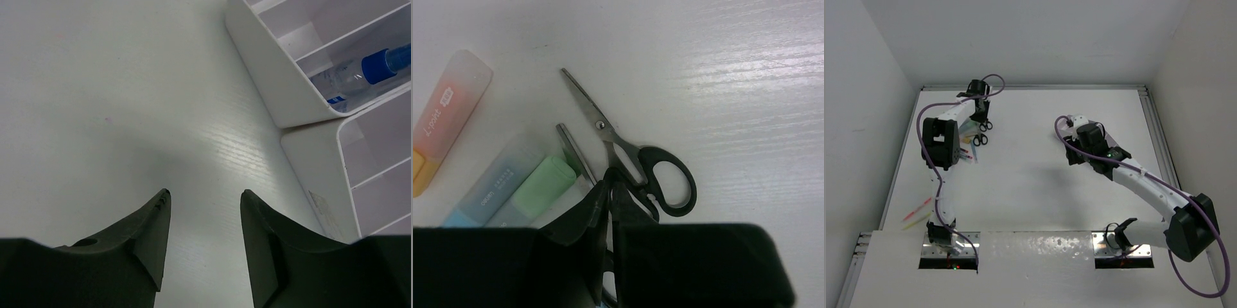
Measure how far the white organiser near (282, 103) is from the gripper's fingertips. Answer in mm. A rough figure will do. 128 mm
